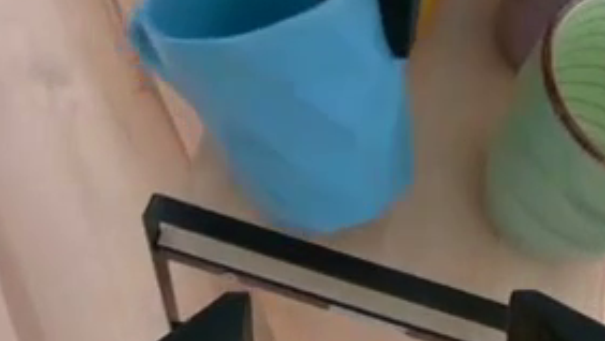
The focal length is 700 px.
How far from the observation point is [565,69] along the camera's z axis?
0.262m

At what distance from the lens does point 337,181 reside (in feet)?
0.883

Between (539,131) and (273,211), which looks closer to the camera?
(539,131)

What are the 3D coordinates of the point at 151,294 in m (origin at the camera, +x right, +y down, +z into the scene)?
(-0.095, 0.078, 0.437)

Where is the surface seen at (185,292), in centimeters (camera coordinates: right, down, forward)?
(-7.4, 7.8, 44.0)

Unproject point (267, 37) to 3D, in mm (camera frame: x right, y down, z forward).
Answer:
(-11, -41, 219)

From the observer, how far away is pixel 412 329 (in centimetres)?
29.7

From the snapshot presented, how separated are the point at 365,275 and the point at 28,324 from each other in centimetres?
24.6

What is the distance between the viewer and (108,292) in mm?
435

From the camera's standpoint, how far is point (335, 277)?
0.902 feet

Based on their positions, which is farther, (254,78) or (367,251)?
(367,251)

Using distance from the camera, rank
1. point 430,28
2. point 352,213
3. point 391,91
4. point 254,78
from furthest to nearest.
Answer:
point 430,28, point 352,213, point 391,91, point 254,78

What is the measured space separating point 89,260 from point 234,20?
0.759 ft

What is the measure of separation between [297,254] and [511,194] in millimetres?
90

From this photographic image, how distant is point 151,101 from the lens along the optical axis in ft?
1.640

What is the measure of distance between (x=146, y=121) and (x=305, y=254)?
253 mm

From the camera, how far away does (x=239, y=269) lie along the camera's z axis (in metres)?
0.295

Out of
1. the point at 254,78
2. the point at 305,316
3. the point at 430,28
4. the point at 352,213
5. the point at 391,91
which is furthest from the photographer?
the point at 305,316

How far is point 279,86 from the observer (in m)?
0.233

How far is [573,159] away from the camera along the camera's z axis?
0.231m

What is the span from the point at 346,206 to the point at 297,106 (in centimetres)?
5.8

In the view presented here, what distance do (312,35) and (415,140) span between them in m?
0.126

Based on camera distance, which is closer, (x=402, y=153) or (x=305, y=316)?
(x=402, y=153)
